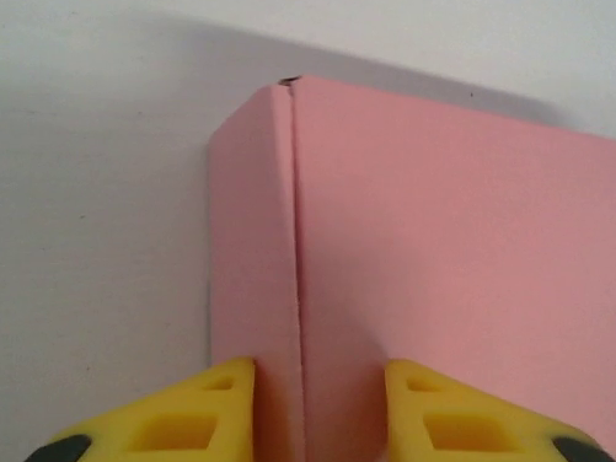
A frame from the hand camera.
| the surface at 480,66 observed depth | 17.6 cm |
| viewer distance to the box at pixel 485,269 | 10.6 cm |
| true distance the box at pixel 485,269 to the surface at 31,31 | 11.1 cm |
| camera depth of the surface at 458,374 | 10.0 cm |
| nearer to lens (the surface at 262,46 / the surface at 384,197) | the surface at 384,197 |
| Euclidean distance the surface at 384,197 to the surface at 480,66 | 11.0 cm |
